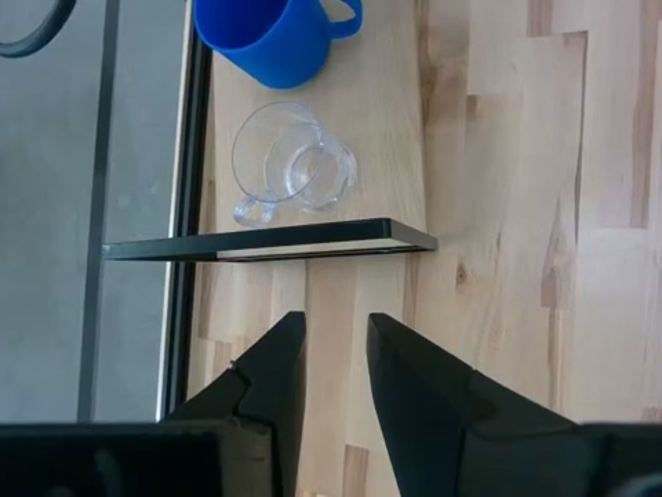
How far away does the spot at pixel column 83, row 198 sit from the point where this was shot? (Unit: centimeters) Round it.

176 centimeters

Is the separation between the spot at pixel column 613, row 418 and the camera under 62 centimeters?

yes

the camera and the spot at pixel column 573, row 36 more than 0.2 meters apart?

yes

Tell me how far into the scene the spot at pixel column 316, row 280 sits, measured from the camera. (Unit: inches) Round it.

17 inches

